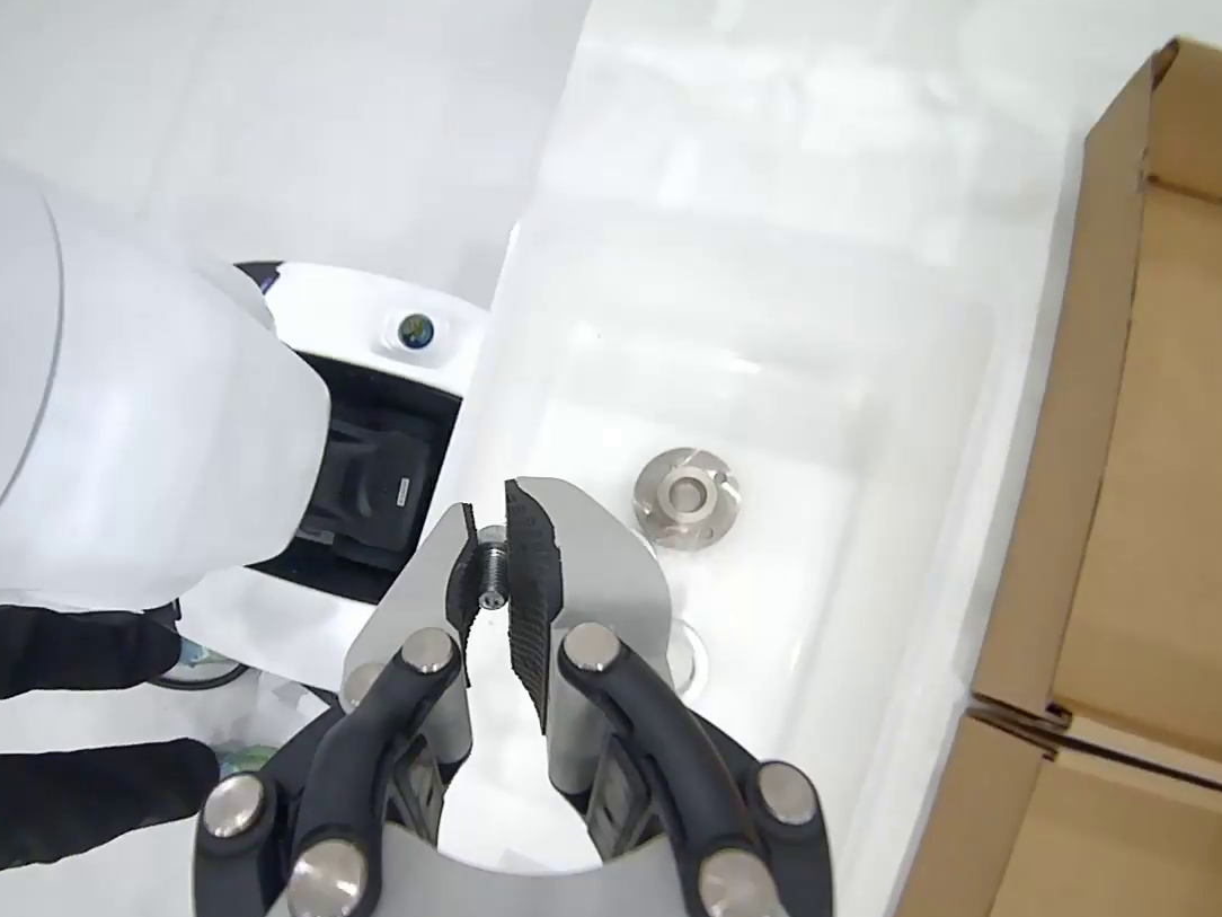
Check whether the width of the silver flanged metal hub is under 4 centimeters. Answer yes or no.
No.
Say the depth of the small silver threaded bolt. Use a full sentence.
Seen from the camera, the small silver threaded bolt lies at a depth of 12.4 centimeters.
